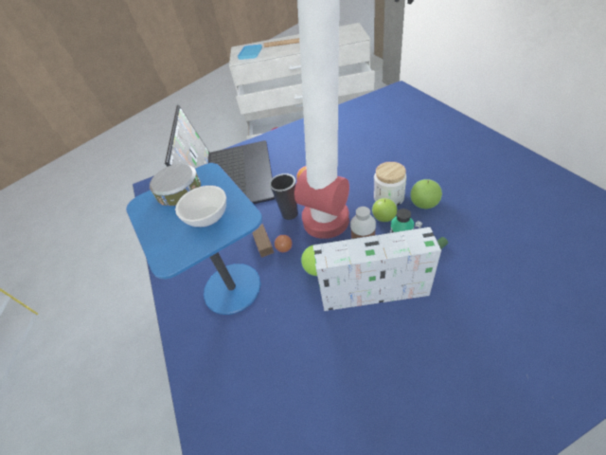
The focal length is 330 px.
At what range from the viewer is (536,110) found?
2.913ft

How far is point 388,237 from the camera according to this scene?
61.7 centimetres

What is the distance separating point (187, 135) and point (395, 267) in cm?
73.8

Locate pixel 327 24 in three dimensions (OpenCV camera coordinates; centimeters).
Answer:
(4.0, -33.4, 55.0)

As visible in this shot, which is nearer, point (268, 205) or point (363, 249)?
point (363, 249)

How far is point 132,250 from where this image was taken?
1.763 meters

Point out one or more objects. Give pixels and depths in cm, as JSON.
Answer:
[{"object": "bowl", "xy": [202, 206], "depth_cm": 58.1}, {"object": "block", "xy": [262, 242], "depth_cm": 82.1}, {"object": "cup", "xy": [285, 195], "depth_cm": 82.4}, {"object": "can", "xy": [173, 184], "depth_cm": 58.7}]

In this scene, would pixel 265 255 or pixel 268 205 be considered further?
pixel 268 205

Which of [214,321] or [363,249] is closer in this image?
[363,249]

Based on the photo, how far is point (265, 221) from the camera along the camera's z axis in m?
0.908

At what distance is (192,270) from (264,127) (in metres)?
1.551

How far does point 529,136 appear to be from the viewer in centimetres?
93.7

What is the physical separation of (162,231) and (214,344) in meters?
0.271

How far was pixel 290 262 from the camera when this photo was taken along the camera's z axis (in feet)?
2.635

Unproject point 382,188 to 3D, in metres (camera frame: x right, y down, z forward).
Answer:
(0.197, -0.098, 0.833)

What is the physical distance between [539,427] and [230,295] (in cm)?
60.1

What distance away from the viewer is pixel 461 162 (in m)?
0.955

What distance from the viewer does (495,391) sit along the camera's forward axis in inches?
22.08
